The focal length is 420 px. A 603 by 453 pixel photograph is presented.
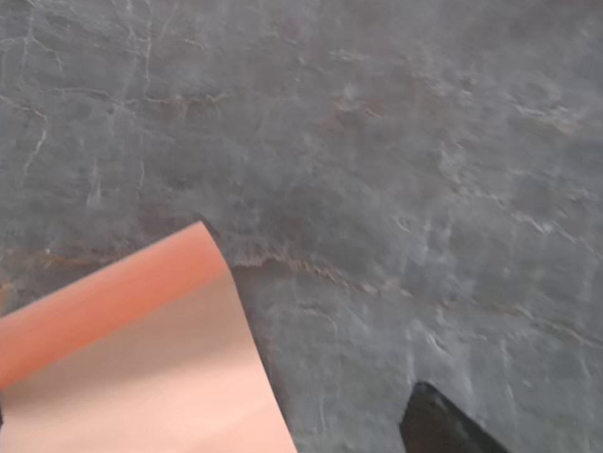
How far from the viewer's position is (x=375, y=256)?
161 mm

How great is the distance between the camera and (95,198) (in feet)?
0.430

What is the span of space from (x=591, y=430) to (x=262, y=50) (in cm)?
16.8

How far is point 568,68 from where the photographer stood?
184 mm

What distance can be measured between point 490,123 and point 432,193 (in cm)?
3.4

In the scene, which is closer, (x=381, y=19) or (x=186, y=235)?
(x=186, y=235)

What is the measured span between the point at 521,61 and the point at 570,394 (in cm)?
11.3

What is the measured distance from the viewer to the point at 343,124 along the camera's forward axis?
0.158 m

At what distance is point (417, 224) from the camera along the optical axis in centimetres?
16.5

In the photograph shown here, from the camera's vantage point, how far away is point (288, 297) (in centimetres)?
15.1

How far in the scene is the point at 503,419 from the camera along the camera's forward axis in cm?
17.3

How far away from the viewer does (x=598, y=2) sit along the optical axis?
0.189 meters

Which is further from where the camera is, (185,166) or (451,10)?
(451,10)

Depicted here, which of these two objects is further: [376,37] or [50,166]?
[376,37]

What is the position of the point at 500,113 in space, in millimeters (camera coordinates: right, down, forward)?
(71, -41, 176)

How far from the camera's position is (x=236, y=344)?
0.137m

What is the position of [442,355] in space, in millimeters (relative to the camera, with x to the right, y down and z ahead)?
(45, 40, 167)

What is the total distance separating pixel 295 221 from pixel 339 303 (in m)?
0.030

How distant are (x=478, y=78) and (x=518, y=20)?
0.028 metres

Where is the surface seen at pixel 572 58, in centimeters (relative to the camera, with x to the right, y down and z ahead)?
(10.0, -6.2, 18.5)

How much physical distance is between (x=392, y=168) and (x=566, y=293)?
0.243 ft
